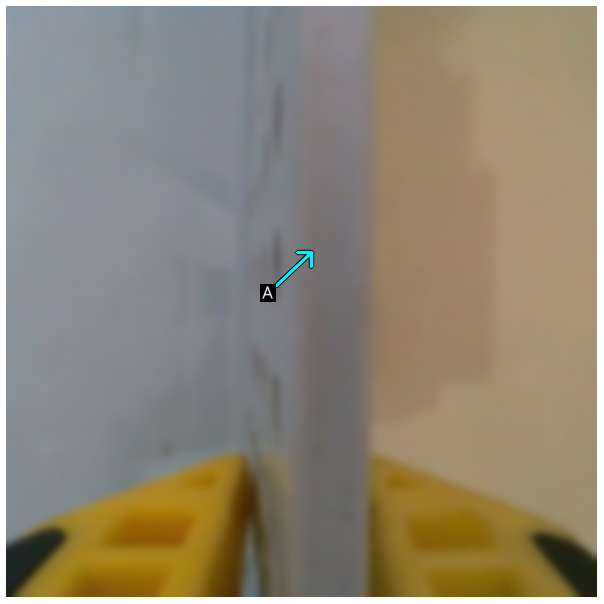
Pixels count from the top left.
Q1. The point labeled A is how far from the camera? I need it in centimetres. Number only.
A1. 5.2

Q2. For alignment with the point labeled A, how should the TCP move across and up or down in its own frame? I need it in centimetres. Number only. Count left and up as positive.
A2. (0.0, 5.4)

